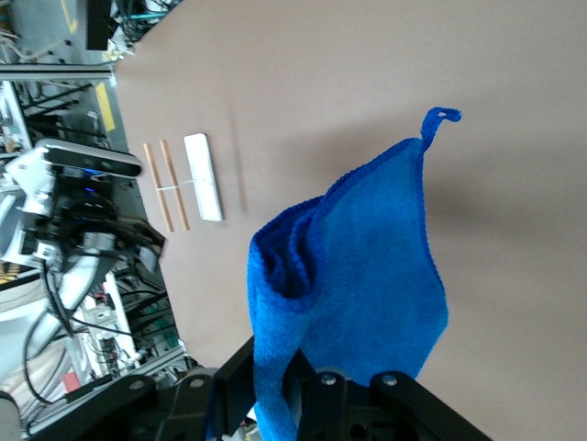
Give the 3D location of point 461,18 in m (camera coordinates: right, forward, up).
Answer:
(0.205, 0.435, 0.251)

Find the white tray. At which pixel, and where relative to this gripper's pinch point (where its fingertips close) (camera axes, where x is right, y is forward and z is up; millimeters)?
(203, 177), offset (-255, 856, 187)

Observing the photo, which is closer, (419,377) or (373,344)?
(373,344)

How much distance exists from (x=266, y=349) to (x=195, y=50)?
0.930 m

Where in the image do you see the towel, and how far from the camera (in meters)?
[358,277], 0.182 meters

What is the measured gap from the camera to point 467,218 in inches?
19.59

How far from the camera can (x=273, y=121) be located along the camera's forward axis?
741mm

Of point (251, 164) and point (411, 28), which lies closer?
point (411, 28)

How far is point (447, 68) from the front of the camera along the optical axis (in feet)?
1.517

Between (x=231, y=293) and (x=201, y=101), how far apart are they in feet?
1.854

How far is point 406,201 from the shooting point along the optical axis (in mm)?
194

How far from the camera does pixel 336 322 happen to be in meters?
0.176

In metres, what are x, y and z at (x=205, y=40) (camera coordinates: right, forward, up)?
(-0.214, 0.840, 0.431)

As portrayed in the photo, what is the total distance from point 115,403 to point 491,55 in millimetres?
499

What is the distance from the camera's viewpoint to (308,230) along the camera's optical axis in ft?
0.452

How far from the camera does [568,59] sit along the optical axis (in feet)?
1.225

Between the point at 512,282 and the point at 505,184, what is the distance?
5.29 inches

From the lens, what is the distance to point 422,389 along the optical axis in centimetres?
10.0

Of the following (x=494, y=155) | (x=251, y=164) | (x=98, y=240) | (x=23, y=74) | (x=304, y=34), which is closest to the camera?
(x=98, y=240)
